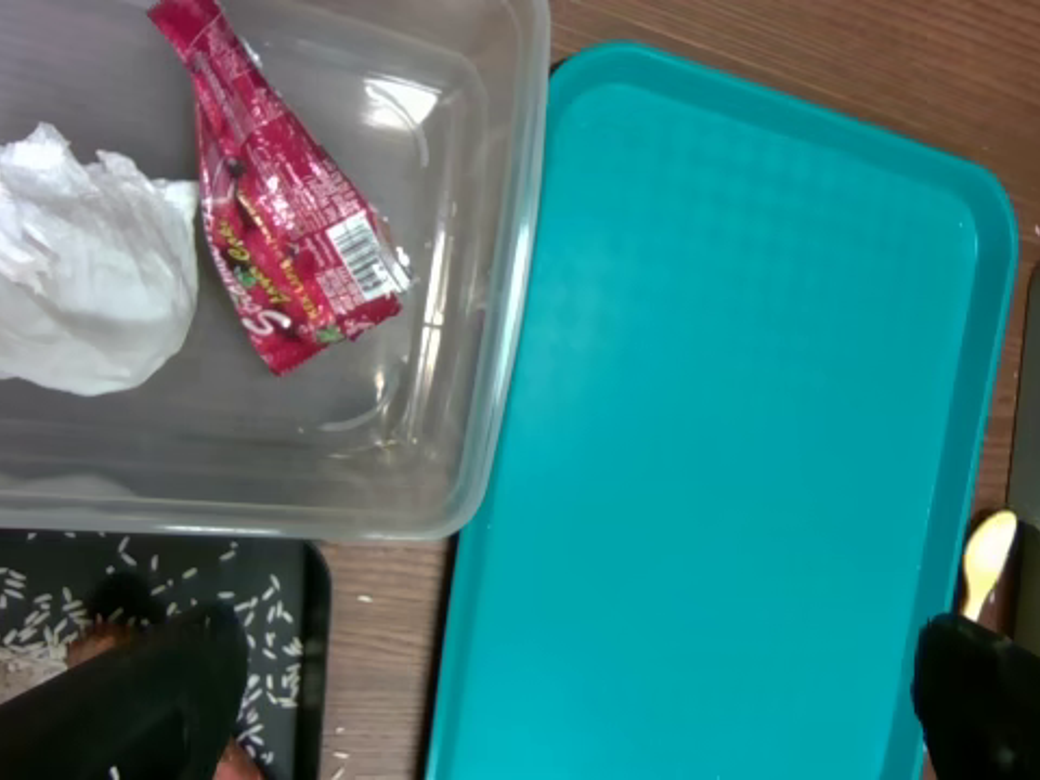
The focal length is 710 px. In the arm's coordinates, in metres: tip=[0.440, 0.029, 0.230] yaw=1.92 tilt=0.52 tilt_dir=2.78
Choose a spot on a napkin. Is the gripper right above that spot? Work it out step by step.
Napkin: pixel (48, 258)
Spot straight below the gripper: (395, 432)
Offset right in the image ≈ -0.118 m
Offset up in the image ≈ 0.067 m
Image right, in the arm's axes = (cos(yaw), sin(yaw)) = (cos(1.92), sin(1.92)) = (-0.342, 0.940)
Image up, in the arm's axes = (-sin(yaw), cos(yaw)) = (-0.940, -0.342)
Move = offset right × image right + offset up × image up = -0.118 × (-0.342, 0.940) + 0.067 × (-0.940, -0.342) = (-0.023, -0.134) m
Target = tip + move = (0.440, 0.029) + (-0.023, -0.134) = (0.417, -0.105) m
Length of the move = √((-0.023)² + (-0.134)²) = 0.136 m
Lined up (within 0.02 m)? 0.136 ≥ 0.02, so no
